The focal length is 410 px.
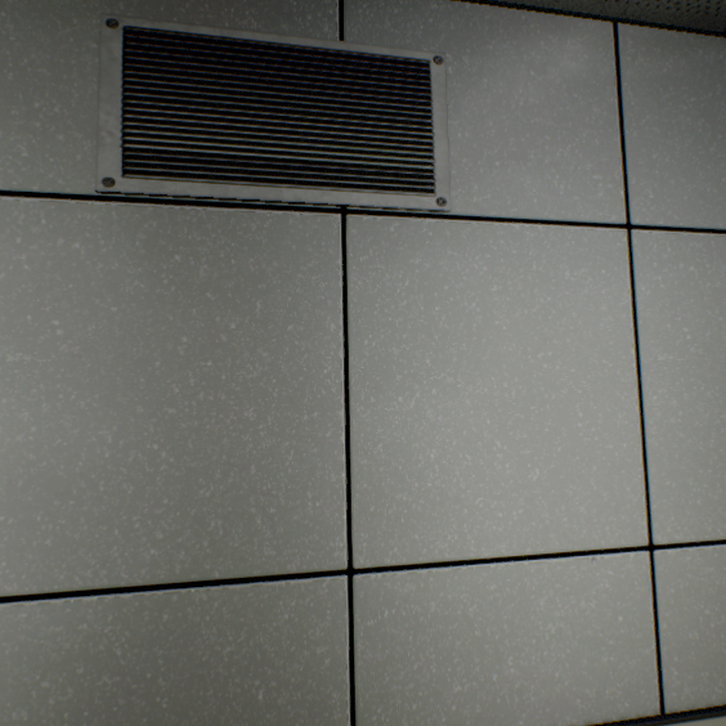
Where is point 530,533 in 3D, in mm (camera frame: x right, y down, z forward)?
(486, 497, 1185)

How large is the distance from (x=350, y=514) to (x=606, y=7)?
5.74 ft

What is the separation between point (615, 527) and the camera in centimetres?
123

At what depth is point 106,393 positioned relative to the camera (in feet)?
3.39

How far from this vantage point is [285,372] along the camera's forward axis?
1.12 m

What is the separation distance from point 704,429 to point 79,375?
1837mm

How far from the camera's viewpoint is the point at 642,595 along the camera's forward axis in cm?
122

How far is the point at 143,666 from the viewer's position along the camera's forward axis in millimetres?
973

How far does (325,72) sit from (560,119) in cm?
75

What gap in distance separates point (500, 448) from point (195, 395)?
866 mm

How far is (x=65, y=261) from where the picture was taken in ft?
3.46

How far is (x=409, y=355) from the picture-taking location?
1.18 m

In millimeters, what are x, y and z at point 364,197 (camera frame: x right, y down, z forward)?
(4, -471, 1202)

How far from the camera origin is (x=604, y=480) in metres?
1.24

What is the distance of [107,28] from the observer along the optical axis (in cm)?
113

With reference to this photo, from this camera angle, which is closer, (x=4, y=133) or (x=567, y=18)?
(x=4, y=133)

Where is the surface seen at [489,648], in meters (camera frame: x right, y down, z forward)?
(0.35, 0.80, 1.13)

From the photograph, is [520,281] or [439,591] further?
[520,281]

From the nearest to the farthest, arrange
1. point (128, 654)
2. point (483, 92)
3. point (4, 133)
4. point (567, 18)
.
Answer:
point (128, 654) → point (4, 133) → point (483, 92) → point (567, 18)

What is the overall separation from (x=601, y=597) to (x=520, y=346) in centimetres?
78

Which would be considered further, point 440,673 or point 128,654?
point 440,673

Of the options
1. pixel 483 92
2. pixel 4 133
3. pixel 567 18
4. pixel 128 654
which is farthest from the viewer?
pixel 567 18

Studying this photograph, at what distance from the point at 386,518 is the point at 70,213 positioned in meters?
1.16
